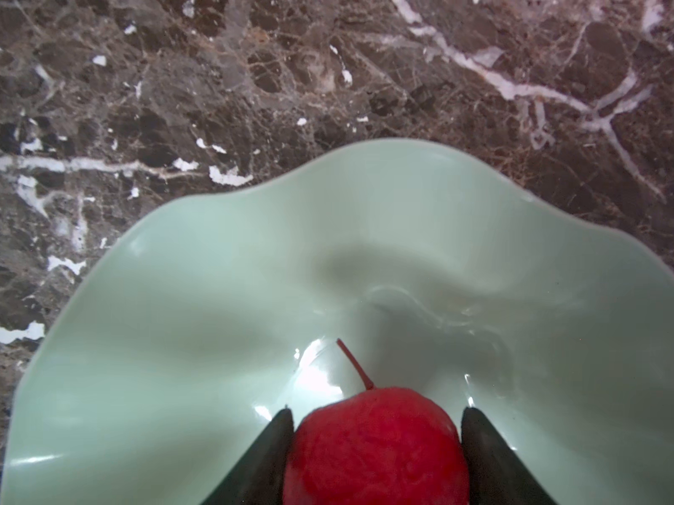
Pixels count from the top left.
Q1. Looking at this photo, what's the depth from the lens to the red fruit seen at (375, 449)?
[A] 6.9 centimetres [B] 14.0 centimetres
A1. [A]

